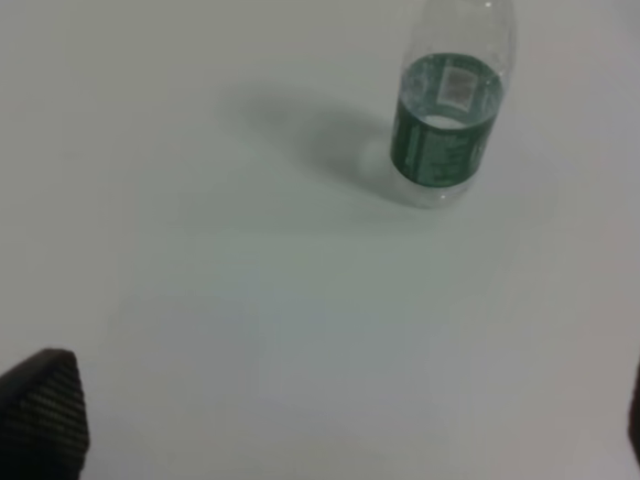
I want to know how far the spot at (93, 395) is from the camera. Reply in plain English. In this image, the depth of the spot at (93, 395) is roughly 0.344 metres.
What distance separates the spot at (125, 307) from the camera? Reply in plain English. In camera coordinates, the spot at (125, 307) has a depth of 0.377 metres.
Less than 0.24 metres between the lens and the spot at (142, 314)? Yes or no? No.
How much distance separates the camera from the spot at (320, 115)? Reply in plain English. From the viewpoint of this photo, the spot at (320, 115) is 0.482 metres away.
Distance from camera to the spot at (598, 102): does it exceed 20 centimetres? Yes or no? Yes.
